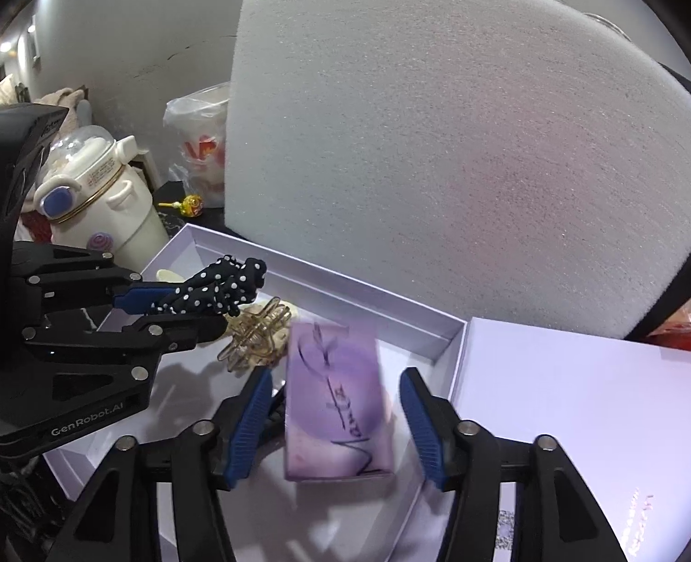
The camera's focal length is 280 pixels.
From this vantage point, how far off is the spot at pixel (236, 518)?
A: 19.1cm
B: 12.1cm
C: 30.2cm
B

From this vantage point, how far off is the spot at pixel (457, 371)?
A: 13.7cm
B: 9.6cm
A

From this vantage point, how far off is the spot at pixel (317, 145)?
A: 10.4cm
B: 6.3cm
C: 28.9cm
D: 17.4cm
D

